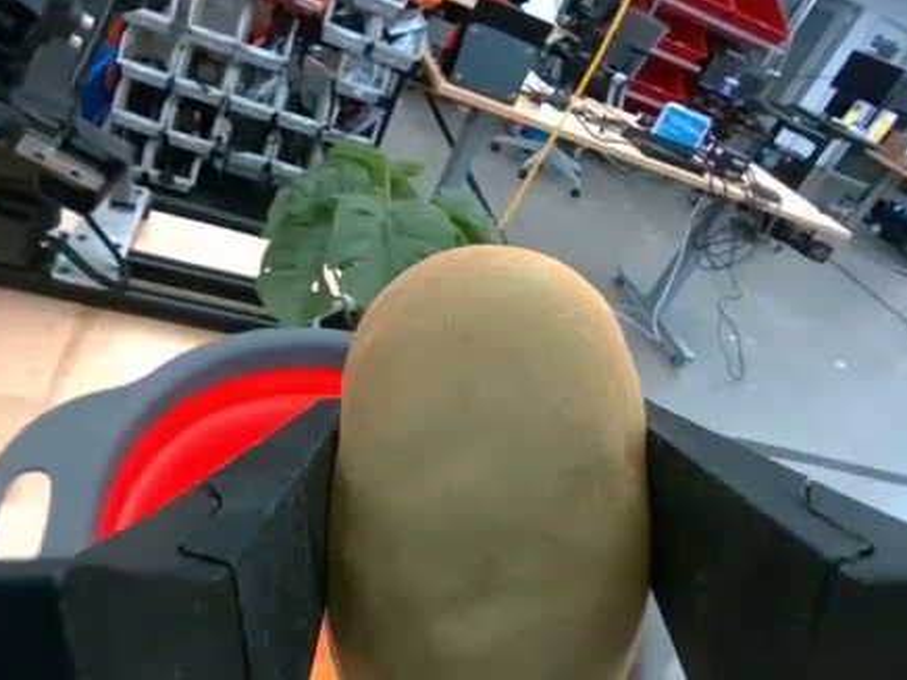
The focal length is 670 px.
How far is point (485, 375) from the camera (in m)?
0.09
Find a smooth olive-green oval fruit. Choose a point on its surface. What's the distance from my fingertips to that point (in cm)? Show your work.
Where the fingertips would meet: pixel (475, 423), depth ≈ 10.9 cm
Smooth olive-green oval fruit: pixel (487, 514), depth ≈ 8.3 cm
Ahead = object depth - fingertip depth = 8.3 - 10.9 = -2.6 cm
Right of the fingertips ≈ -0.1 cm
Down from the fingertips ≈ 0.7 cm
Straight-line distance = √(ahead² + right² + down²) = √((-2.6)² + (-0.1)² + 0.7²) = 2.7 cm
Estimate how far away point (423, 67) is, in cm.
217.5
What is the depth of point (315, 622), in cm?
8.5
